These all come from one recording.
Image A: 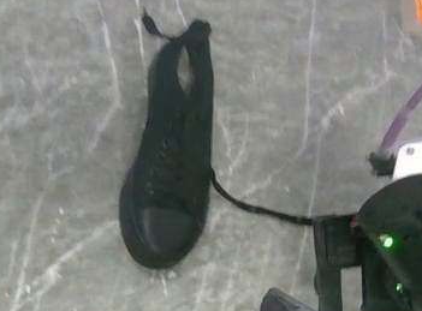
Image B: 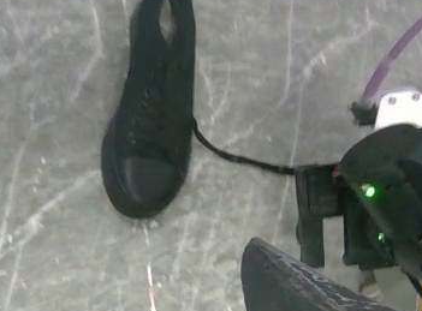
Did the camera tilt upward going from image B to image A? yes
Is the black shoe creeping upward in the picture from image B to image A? no
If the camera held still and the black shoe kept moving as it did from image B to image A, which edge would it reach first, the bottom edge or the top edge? the bottom edge
